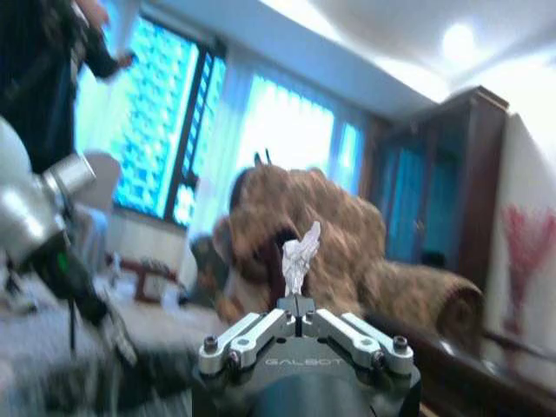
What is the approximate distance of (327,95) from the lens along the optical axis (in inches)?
156.67

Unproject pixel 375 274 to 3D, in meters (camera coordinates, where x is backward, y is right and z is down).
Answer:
(-1.715, 0.579, 0.285)

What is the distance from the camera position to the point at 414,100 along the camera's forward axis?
344.5 cm

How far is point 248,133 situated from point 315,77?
1.06 meters

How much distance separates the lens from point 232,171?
353.9cm

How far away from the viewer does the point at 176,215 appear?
338.7cm

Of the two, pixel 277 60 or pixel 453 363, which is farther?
pixel 277 60

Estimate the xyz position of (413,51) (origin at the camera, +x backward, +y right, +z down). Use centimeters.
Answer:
(-313.2, 148.8, -134.7)

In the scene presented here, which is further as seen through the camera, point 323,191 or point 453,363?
point 323,191

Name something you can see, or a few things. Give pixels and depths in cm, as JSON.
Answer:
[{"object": "dark wood cabinet", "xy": [452, 183], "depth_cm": 267.6}]

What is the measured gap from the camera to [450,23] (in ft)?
8.85

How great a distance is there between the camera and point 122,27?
3.15 meters

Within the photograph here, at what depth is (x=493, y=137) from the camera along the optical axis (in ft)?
8.50

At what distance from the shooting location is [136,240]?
10.676 ft

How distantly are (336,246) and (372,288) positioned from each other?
287 mm

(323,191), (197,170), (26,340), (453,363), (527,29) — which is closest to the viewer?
(453,363)

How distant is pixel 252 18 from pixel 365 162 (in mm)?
2114

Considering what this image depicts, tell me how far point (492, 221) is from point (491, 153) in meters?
0.47
